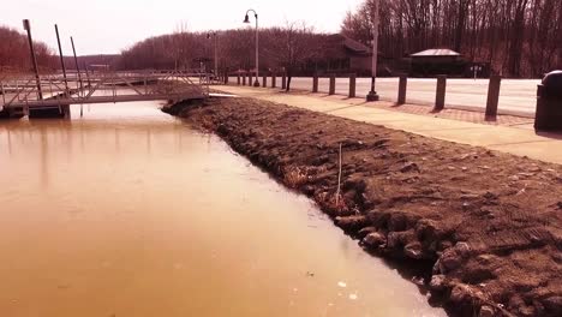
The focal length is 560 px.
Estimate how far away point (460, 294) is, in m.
5.105
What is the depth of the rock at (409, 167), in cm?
846.9
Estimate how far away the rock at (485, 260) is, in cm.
535.5
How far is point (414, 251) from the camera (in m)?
6.242
